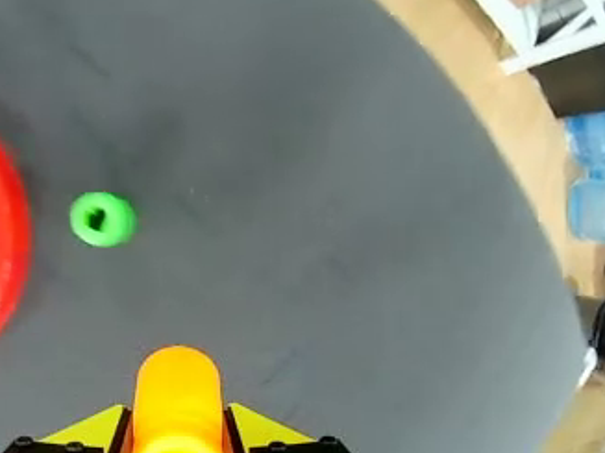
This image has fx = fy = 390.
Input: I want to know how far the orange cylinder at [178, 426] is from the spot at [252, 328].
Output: Measured in 3D, the distance from the orange cylinder at [178, 426] to the spot at [252, 328] is 0.149 m.
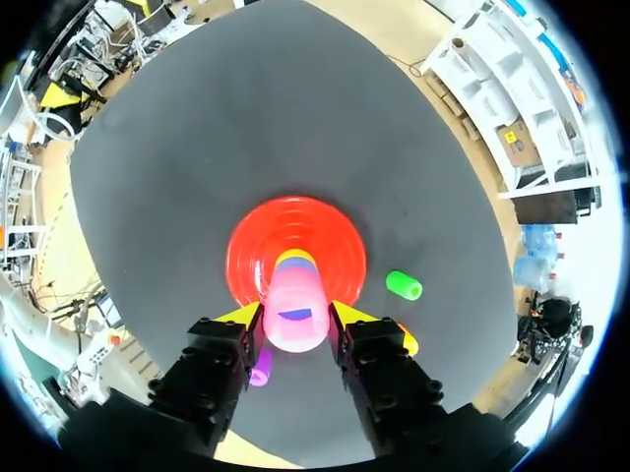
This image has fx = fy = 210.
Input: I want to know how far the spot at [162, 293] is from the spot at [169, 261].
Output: Measured in 3D, the distance from the spot at [162, 293] to the spot at [169, 261] is 0.055 m.
